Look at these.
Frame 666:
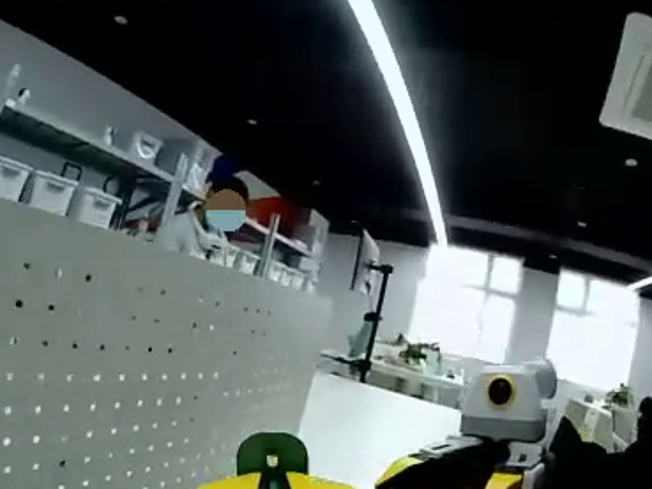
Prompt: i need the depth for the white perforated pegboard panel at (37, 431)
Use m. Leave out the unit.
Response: 0.18

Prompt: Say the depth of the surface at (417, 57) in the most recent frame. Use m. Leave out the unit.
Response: 2.17

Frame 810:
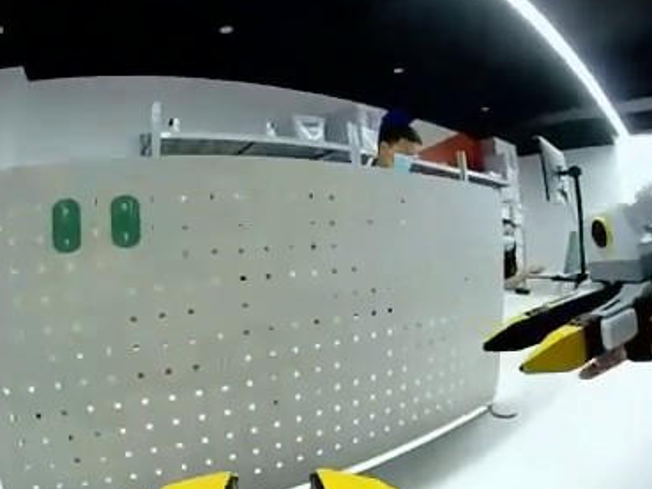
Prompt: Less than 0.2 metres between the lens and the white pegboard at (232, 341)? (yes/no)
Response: no

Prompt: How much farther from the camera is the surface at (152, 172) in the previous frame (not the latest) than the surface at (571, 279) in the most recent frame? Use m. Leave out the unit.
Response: 0.68

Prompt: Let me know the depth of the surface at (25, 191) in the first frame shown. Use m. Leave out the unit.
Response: 1.63

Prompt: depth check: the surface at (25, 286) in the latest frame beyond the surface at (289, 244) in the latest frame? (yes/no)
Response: no

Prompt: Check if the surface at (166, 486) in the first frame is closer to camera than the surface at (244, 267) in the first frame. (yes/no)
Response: yes

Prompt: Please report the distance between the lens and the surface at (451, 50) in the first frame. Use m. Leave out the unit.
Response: 2.02

